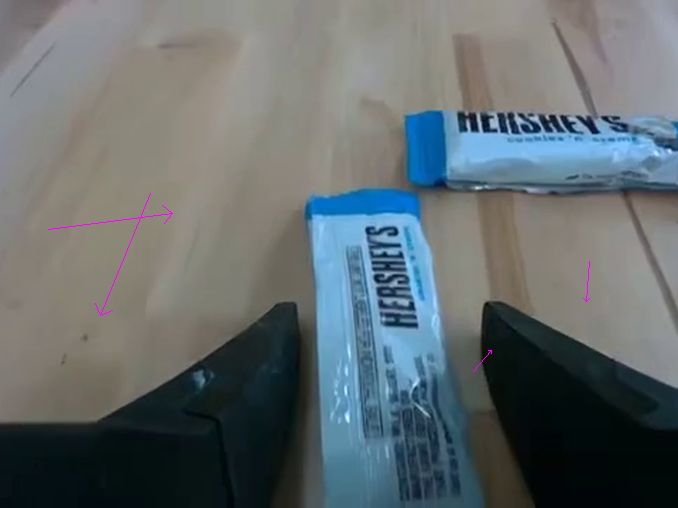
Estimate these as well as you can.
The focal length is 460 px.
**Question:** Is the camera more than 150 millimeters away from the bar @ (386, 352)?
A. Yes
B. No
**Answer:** B

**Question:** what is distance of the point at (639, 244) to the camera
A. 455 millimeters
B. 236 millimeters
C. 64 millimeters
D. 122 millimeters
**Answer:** D

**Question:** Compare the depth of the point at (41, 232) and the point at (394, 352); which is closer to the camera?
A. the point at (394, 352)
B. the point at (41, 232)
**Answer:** A

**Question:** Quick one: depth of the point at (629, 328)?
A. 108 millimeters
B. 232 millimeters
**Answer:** A

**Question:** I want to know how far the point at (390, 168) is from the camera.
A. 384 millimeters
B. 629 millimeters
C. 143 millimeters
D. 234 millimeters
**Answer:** C

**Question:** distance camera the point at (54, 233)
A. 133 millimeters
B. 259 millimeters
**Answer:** A

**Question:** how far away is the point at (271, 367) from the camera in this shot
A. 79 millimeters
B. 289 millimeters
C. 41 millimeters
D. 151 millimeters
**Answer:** A

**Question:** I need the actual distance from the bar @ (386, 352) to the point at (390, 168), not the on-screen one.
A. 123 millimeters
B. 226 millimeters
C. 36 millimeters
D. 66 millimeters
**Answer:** D

